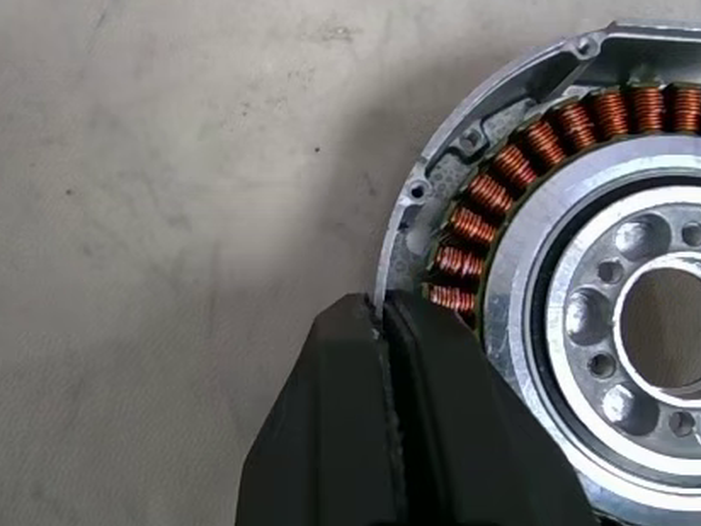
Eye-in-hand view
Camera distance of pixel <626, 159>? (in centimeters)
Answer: 10.3 cm
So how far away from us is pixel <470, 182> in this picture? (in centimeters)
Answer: 10.5 cm
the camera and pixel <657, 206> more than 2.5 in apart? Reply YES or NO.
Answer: YES
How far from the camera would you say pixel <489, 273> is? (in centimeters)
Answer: 9.9 cm
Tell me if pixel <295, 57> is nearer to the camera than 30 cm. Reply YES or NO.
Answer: YES
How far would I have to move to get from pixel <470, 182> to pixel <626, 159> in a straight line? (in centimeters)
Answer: 2.3 cm
